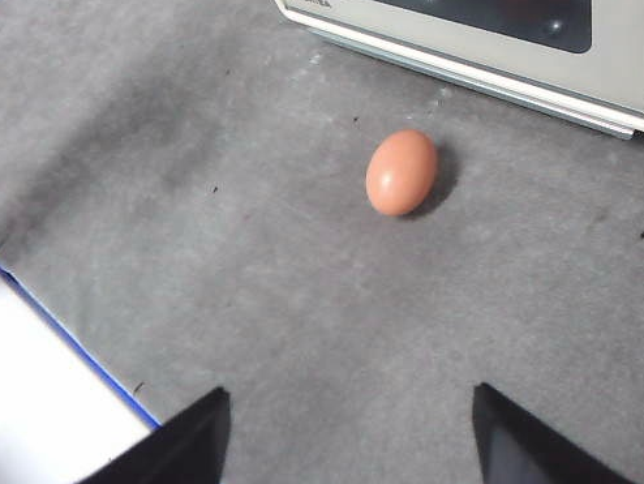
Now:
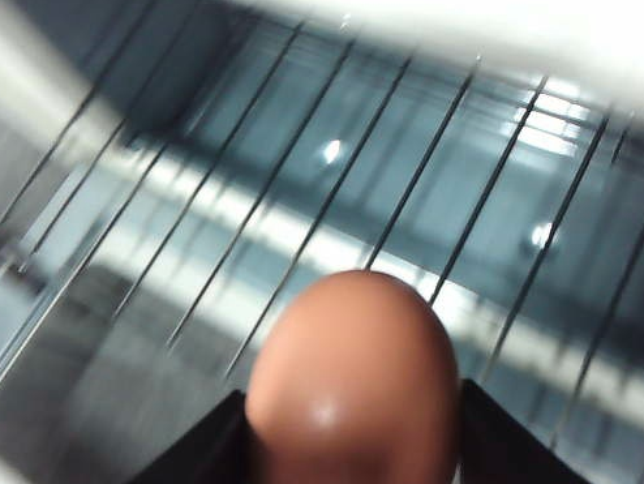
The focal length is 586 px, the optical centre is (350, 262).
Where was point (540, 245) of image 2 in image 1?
[556, 31]
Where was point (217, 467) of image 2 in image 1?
on the gripper
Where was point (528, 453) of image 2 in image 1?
on the gripper
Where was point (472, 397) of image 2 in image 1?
on the gripper
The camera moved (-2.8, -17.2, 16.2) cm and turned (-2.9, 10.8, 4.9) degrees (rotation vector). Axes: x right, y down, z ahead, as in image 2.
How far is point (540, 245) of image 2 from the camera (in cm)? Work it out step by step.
Same point in image 1: (556, 31)
Lens distortion: small
Without the rotation = (556, 31) rotated by (2.9, -10.8, -4.9) degrees = (421, -5)
Shift in y = -5 - 245 = -250 px
Pixels from centre = -5 - 262 = -267 px
Depth = (focal length * move down - pixels from centre * move ahead) / shift = (586 * (-17.2) - (-267) * 16.2) / (-250) = (-10079.2 - (-4325.4)) / (-250) = -5753.8 / (-250) = 23.0 cm
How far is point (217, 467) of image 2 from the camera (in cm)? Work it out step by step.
Same point in image 1: it moves with the camera, so can't triangulate
Depth ≈ 9.3 cm
